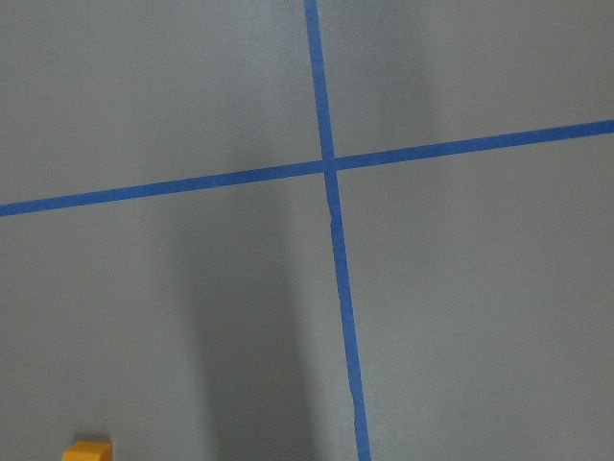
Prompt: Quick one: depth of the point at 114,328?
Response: 14.6 in

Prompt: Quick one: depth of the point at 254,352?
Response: 14.1 in

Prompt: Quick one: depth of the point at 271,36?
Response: 14.1 in

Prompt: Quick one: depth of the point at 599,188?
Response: 13.2 in

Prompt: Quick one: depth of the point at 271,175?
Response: 14.1 in

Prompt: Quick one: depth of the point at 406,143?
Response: 13.7 in

